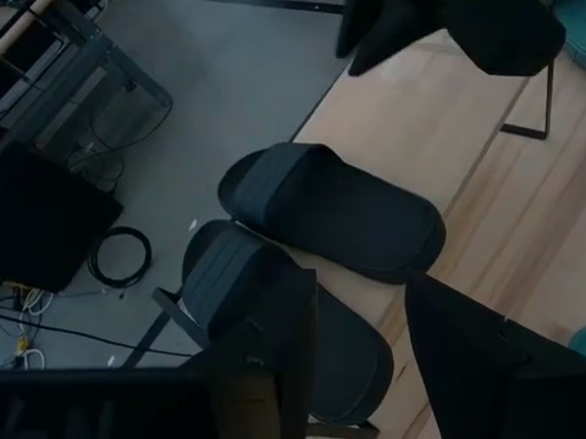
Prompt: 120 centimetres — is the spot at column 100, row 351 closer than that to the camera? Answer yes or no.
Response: No.

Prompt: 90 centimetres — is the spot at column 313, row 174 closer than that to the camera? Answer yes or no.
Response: Yes.

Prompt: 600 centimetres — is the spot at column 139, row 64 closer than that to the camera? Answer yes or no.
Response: Yes.

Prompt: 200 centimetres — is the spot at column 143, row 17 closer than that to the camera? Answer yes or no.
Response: No.

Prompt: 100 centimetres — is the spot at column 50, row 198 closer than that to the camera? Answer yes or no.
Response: No.

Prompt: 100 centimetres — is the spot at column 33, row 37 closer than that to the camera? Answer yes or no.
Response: No.

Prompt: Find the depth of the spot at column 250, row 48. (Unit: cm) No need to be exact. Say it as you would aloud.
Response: Two hundred fifty centimetres.

